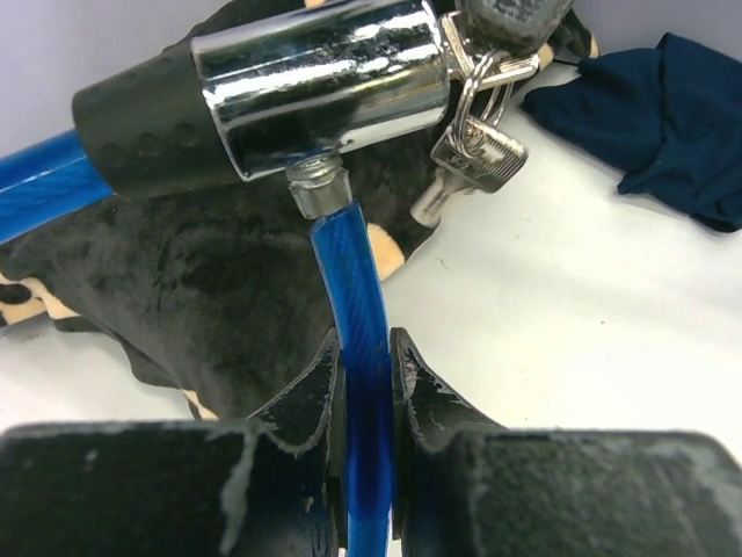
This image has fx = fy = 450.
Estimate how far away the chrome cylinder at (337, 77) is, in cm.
6.8
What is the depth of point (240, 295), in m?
0.32
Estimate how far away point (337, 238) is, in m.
0.09
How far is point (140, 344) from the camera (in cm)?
36.3
